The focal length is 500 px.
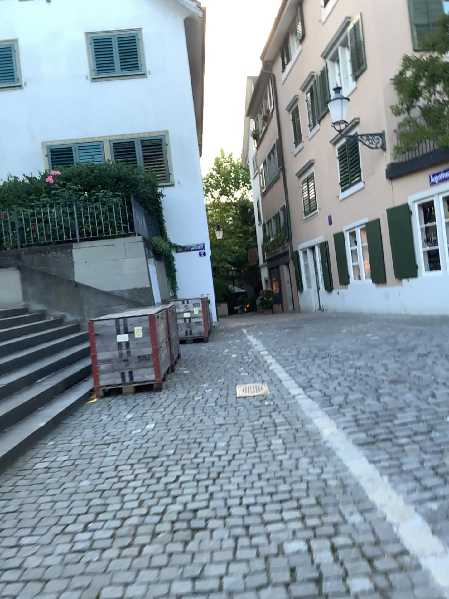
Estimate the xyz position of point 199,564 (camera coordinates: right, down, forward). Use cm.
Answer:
(-11, 125, 230)

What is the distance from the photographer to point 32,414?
4711 mm

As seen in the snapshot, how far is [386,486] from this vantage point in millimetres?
2879

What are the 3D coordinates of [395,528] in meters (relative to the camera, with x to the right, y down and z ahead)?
(0.83, 1.14, 2.42)

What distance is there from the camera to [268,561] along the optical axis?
2.27 metres

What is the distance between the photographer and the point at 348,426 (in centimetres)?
401

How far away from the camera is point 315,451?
3.56 meters

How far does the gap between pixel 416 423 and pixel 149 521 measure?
2.20m

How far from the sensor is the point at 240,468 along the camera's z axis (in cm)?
341

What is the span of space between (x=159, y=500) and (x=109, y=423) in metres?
1.82

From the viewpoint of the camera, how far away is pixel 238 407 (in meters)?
4.91

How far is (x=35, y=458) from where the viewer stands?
389 cm

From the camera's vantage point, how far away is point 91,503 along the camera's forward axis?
10.0 ft

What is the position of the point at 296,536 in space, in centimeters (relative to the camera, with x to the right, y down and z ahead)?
(36, 120, 247)
